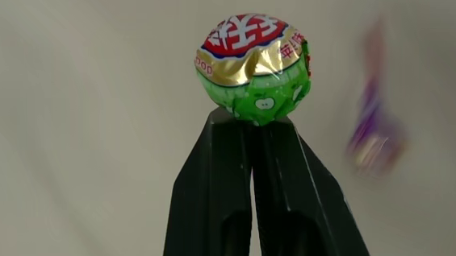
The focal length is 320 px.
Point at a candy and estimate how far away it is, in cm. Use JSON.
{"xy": [253, 59], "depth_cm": 7.2}
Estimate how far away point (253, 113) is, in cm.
7.6
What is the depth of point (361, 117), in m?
0.196
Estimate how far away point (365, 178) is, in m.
0.186
